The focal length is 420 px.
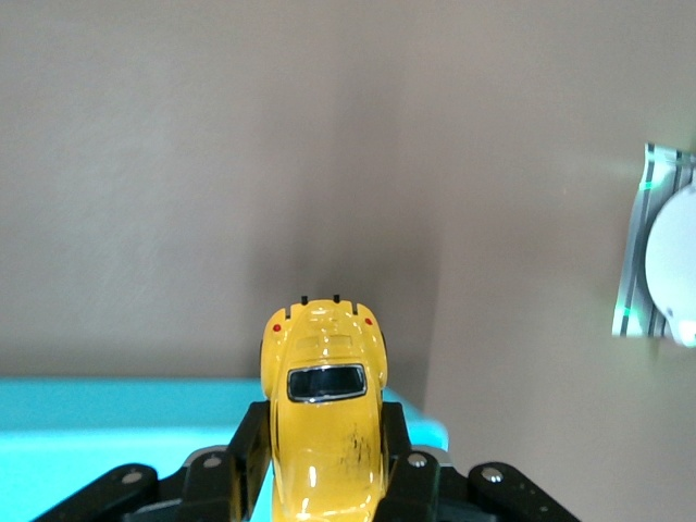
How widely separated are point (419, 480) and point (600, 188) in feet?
1.280

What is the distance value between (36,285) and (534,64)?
0.430 meters

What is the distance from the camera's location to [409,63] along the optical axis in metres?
0.338

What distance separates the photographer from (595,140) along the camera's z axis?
39.4 centimetres

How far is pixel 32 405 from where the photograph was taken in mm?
242

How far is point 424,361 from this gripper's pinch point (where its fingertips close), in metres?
0.219

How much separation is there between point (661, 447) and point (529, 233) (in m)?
0.299

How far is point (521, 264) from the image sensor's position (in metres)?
0.385

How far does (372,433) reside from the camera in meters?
0.145

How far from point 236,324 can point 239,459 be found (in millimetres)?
207

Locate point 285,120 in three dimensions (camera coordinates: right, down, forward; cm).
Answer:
(-5.0, -11.0, 31.7)

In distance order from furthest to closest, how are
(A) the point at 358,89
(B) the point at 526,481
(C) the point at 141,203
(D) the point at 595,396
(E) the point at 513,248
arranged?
1. (D) the point at 595,396
2. (E) the point at 513,248
3. (A) the point at 358,89
4. (C) the point at 141,203
5. (B) the point at 526,481

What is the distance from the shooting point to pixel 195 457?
0.401ft

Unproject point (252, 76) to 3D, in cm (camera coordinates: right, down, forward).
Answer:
(-7.2, -13.9, 30.7)

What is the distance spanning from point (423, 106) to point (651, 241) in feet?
0.868

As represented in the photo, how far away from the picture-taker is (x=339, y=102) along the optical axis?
0.326 meters

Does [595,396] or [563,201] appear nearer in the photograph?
[563,201]

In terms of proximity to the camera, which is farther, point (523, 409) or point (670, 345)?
point (670, 345)

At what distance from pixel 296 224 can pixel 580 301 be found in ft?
0.938

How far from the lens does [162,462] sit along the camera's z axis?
0.312 metres

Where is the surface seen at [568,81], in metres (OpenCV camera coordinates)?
(0.197, -0.168, 0.380)

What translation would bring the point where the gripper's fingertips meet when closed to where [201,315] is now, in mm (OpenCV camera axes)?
(-102, -25, 151)

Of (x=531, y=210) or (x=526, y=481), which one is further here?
(x=531, y=210)

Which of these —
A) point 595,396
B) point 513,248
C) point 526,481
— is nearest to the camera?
point 526,481

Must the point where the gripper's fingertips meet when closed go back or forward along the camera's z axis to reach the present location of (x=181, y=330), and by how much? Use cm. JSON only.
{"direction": "forward", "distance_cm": 14.8}

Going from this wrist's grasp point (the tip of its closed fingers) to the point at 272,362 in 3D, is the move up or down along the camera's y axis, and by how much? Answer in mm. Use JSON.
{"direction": "up", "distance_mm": 26}

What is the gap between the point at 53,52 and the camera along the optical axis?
0.273m
